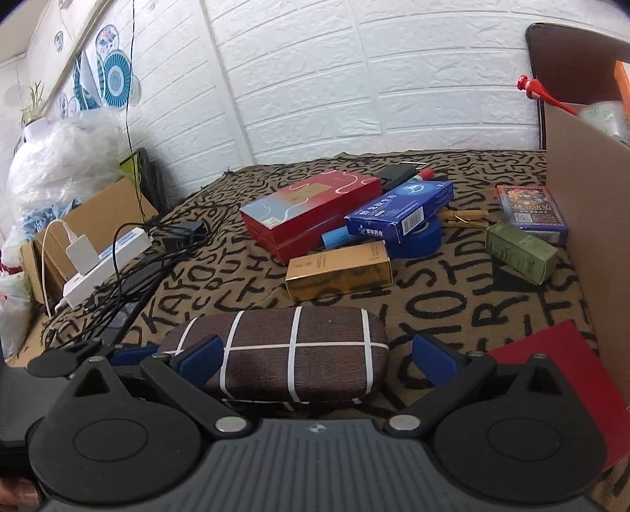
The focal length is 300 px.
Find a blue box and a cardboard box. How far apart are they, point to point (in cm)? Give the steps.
Blue box: pixel (388, 217), depth ≈ 21.8 cm
Cardboard box: pixel (353, 269), depth ≈ 20.7 cm
Gap across the image ≈ 4.9 cm
Depth gap = 21.8 - 20.7 = 1.1 cm
Straight-line distance = sqrt(gap across the image^2 + depth gap^2) = sqrt(4.9^2 + 1.1^2) = 5.0 cm
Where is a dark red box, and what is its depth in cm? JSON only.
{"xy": [287, 221], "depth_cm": 26.2}
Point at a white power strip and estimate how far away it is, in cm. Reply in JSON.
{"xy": [136, 240], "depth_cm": 40.7}
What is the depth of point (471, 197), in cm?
28.8
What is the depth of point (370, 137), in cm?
53.6
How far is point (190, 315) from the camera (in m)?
0.247
